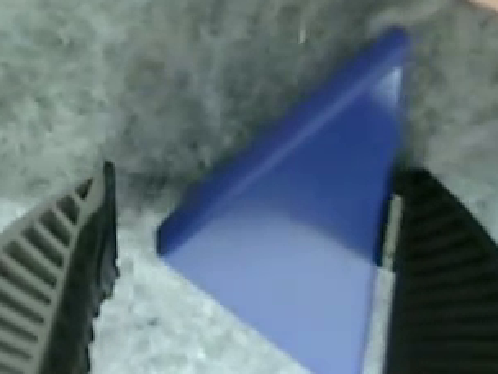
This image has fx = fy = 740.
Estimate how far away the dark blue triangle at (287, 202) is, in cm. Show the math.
True span ≈ 2.9 cm
Edges: (196, 188), (384, 217)
Span in the image = √((384 - 196)² + (217 - 188)²) = 190 px
Depth = focal length · true span / span in the image = 740 · 2.9 / 190 = 11.3 cm
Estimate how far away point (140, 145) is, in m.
0.114
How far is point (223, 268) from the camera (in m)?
0.116
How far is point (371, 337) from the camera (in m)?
0.130
